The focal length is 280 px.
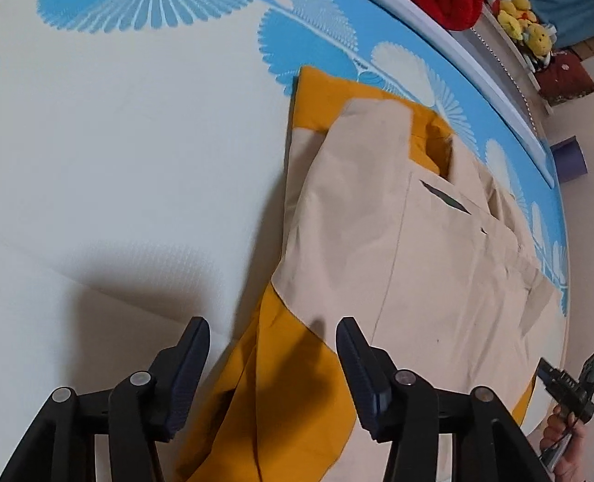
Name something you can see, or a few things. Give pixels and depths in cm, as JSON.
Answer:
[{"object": "bed cover", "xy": [67, 158], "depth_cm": 13.6}]

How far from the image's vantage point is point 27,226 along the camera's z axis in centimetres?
11.7

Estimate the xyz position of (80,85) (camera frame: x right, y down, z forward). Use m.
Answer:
(-0.158, -0.119, 0.143)

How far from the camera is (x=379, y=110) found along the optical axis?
19.9 centimetres

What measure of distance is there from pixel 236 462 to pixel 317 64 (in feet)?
1.090

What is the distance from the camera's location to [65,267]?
0.421 ft

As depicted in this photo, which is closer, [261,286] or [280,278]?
[280,278]

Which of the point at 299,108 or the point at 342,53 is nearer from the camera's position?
the point at 299,108

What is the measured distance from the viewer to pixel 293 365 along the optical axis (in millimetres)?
132

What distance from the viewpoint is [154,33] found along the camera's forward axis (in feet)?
0.578

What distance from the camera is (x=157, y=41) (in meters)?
0.176

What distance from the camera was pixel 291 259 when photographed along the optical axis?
5.86 inches

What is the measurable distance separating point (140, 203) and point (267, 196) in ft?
0.286

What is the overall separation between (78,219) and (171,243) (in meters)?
0.064

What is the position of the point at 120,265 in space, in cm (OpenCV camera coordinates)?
(-10.5, 1.4, 14.6)

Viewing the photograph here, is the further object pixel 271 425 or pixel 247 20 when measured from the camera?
pixel 247 20

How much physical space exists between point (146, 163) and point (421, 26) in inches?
23.53

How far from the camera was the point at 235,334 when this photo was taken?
0.172 m
